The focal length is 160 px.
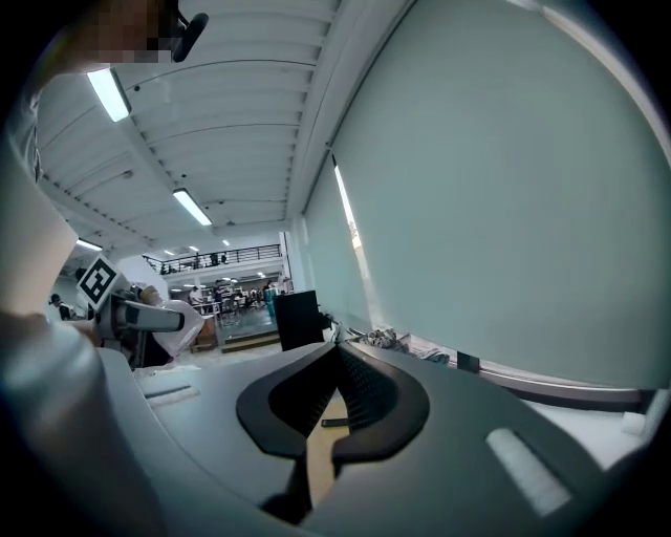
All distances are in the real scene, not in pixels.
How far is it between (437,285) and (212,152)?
2.623 m

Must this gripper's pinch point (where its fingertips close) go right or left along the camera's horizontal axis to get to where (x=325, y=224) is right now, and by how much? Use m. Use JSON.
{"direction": "left", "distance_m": 0.161}

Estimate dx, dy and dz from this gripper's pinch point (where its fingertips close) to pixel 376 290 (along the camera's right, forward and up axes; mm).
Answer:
(315, 1126, -156)

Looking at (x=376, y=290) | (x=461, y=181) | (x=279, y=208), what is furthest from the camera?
(x=279, y=208)

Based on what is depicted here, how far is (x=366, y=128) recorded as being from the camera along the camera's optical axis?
0.962 meters

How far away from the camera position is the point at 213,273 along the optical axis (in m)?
4.304

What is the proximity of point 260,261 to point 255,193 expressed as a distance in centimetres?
268.2

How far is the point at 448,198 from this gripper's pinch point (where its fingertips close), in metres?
0.768

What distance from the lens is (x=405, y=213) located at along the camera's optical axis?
84.6 cm

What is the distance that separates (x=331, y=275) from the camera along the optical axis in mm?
2111

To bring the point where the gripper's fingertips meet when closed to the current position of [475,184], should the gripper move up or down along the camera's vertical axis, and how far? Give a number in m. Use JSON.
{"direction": "up", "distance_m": 0.361}

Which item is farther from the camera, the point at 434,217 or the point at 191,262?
the point at 191,262

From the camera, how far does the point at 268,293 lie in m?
4.830

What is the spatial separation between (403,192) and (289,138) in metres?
1.698

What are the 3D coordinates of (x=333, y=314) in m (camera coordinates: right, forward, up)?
(-0.065, 2.287, -0.748)

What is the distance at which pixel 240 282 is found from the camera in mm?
4727

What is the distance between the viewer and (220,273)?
14.338 feet

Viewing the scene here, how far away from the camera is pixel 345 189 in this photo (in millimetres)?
1412

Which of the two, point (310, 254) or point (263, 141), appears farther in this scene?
point (310, 254)

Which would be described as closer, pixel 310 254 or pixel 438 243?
pixel 438 243

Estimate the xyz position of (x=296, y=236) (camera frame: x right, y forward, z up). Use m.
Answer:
(-0.847, 3.095, 0.551)

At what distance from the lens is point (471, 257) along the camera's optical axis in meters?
0.535

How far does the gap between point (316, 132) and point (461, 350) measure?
2.117 m

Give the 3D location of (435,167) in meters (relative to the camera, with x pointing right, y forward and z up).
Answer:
(0.453, 0.601, 0.450)

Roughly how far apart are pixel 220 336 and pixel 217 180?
12.435ft

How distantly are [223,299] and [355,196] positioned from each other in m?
5.293

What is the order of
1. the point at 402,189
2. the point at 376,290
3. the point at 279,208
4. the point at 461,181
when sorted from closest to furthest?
1. the point at 461,181
2. the point at 402,189
3. the point at 376,290
4. the point at 279,208
